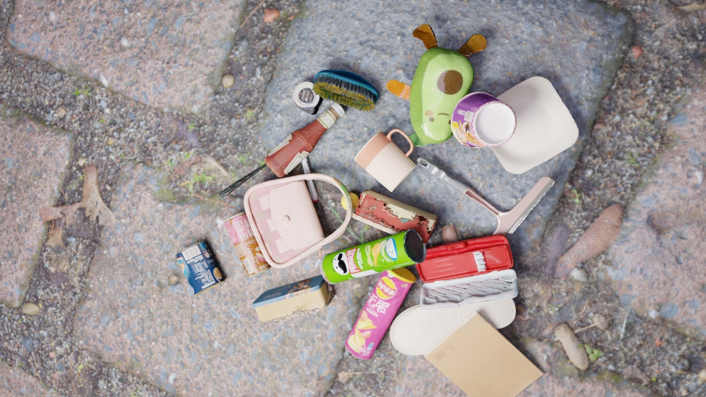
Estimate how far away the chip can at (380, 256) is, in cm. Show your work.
Edge pixels: (321, 272), (424, 244)
True size parallel to the image plane ≈ 22.2 cm
Apparent size = √((424 − 321)² + (272 − 244)²) = 107 px
Focal length ≈ 510 px
Distance = focal length × true size ÷ apparent size = 510 × 22.2 ÷ 107 = 105.8 cm
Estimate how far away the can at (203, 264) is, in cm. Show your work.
Edge pixels: (189, 246), (210, 288)
True size parallel to the image plane ≈ 11.1 cm
Apparent size = √((210 − 189)² + (288 − 246)²) = 47 px
Distance = focal length × true size ÷ apparent size = 510 × 11.1 ÷ 47 = 120.4 cm
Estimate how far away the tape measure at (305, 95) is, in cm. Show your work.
Edge pixels: (309, 81), (309, 113)
True size parallel to the image plane ≈ 7.3 cm
Apparent size = 113 − 81 = 32 px
Distance = focal length × true size ÷ apparent size = 510 × 7.3 ÷ 32 = 116.3 cm
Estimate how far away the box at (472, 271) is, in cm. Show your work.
Edge pixels: (419, 275), (513, 263)
True size parallel to the image plane ≈ 19.5 cm
Apparent size = √((513 − 419)² + (275 − 263)²) = 95 px
Distance = focal length × true size ÷ apparent size = 510 × 19.5 ÷ 95 = 104.7 cm
